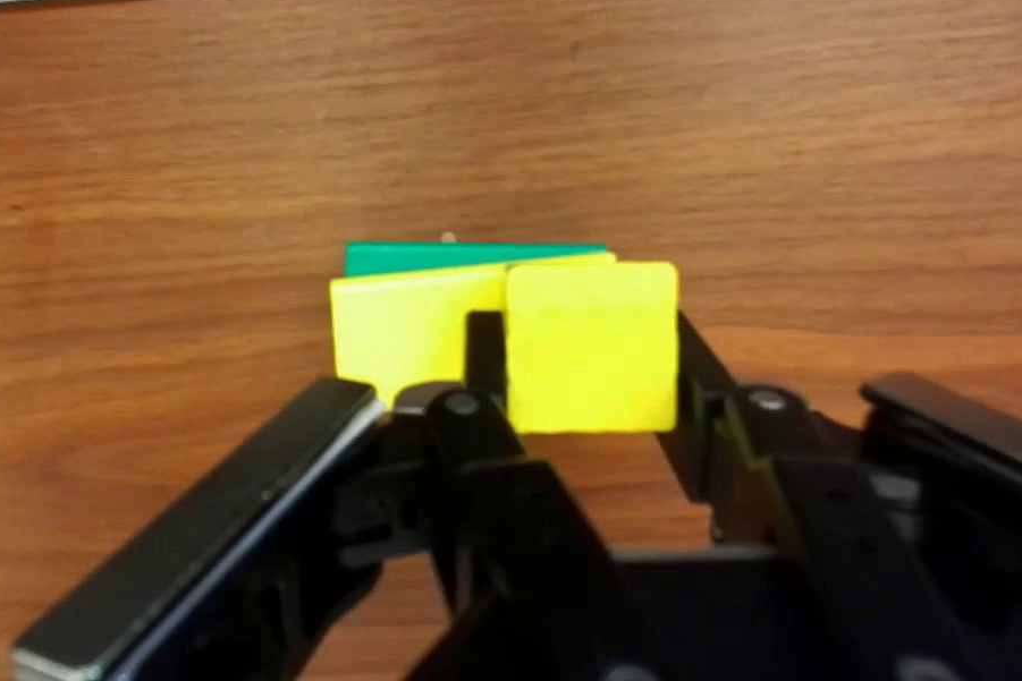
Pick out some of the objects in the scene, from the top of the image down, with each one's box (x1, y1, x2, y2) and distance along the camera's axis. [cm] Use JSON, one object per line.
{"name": "green plastic object", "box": [344, 242, 607, 278], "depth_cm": 21.5}
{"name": "yellow block", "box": [330, 253, 616, 407], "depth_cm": 17.7}

